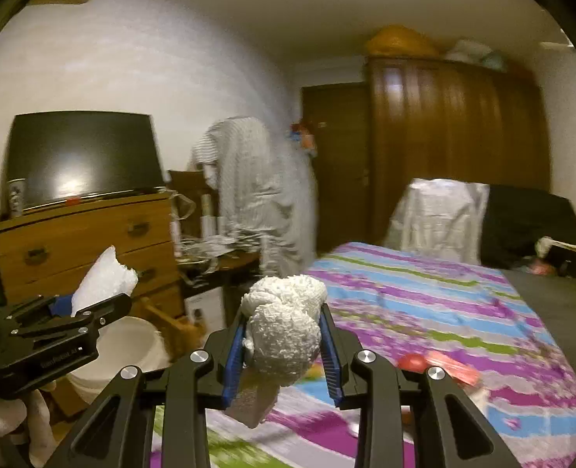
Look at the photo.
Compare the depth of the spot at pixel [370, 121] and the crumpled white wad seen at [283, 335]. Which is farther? the spot at pixel [370, 121]
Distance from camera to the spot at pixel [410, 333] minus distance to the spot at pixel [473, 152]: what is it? -1.03 m
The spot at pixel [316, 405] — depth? 0.31 m
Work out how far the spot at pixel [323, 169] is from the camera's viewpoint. 2.74 m
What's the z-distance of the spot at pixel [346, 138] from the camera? 2.56 m
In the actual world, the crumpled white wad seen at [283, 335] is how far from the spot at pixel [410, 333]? 0.56 m
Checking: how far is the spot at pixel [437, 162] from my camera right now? 1.73 m
